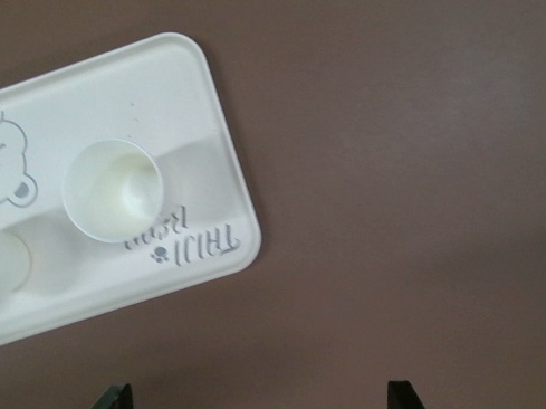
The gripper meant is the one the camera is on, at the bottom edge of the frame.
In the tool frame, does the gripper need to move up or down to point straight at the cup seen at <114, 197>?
up
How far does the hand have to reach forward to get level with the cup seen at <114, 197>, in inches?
~9.7 inches
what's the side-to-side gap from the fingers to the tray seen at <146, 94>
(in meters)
left by 0.117 meters
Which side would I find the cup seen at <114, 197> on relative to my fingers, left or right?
left
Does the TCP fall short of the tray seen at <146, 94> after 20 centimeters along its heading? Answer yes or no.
yes
